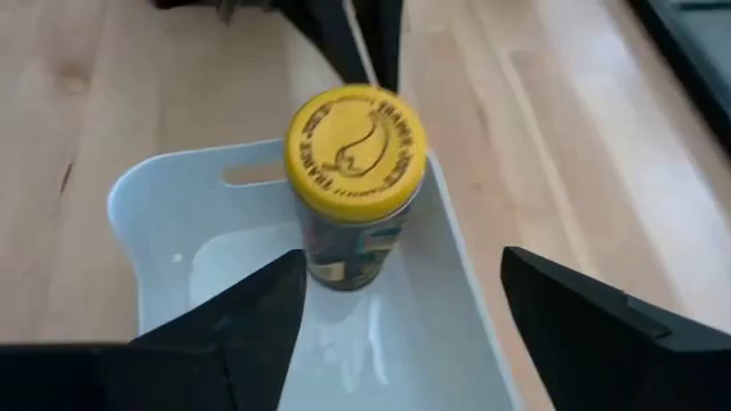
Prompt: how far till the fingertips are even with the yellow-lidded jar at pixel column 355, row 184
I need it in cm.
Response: 2.3

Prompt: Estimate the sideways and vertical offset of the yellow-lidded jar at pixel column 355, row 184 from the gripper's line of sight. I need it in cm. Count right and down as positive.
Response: [-1.3, -1.8]

